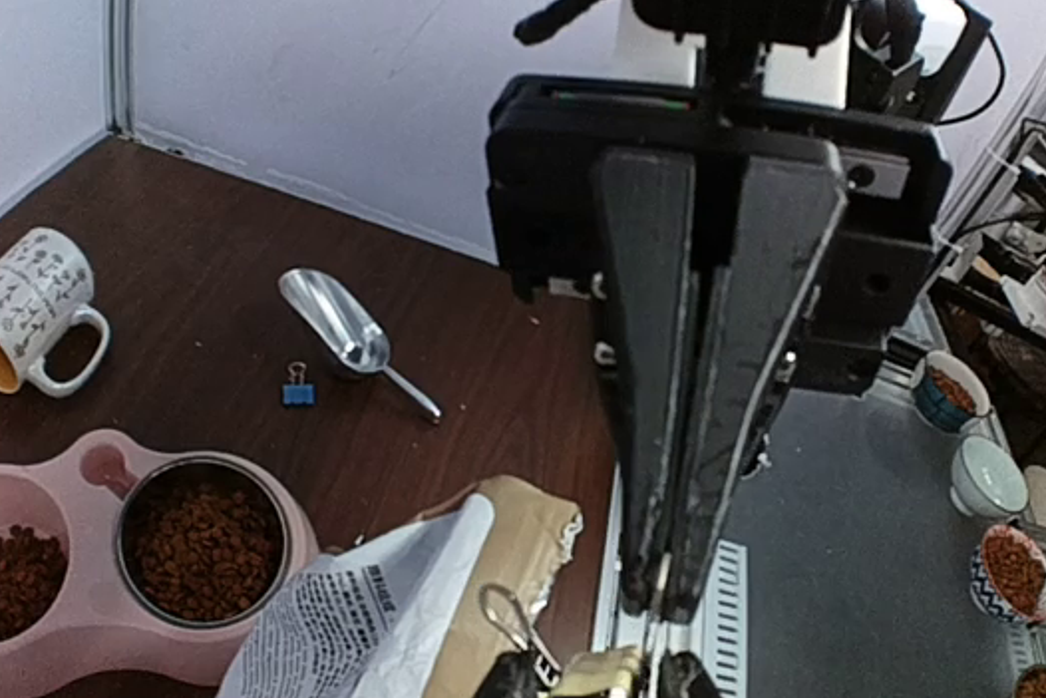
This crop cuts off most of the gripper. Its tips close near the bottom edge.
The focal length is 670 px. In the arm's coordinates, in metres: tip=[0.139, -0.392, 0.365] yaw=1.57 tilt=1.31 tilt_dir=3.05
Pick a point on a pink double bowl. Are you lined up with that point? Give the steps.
Pink double bowl: at (100, 627)
Going straight down, the gripper lands at: (600, 681)
Error right in the picture ≈ -0.208 m
Error up in the picture ≈ 0.076 m
Picture right, in the arm's axes = (cos(yaw), sin(yaw)) = (cos(1.57), sin(1.57)) = (0.001, 1.000)
Picture up, in the arm's axes = (-sin(yaw), cos(yaw)) = (-1.000, 0.001)
Move = error right × picture right + error up × picture up = -0.208 × (0.001, 1.000) + 0.076 × (-1.000, 0.001) = (-0.076, -0.208) m
Goal = tip + move = (0.139, -0.392) + (-0.076, -0.208) = (0.063, -0.600) m
Length of the move = √((-0.076)² + (-0.208)²) = 0.221 m
Lined up (within 0.02 m)? 0.221 ≥ 0.02, so no
